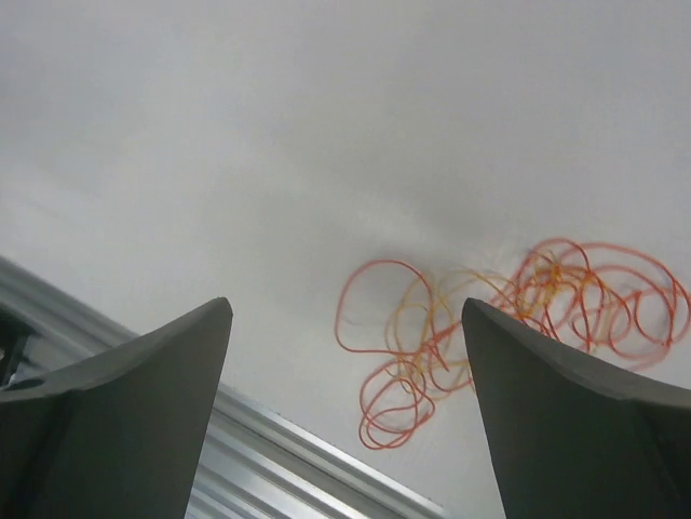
[request] Nearer to camera: point (28, 276), or point (675, 348)?
[reply] point (675, 348)
[request] How far is point (258, 258) from me, looking through this camera in mm?
[reply] approximately 364 mm
[request] Find the depth of point (341, 158). Give it in mm.
[reply] approximately 349 mm
[request] Point (73, 450) or point (419, 109), farther from camera?
[reply] point (419, 109)
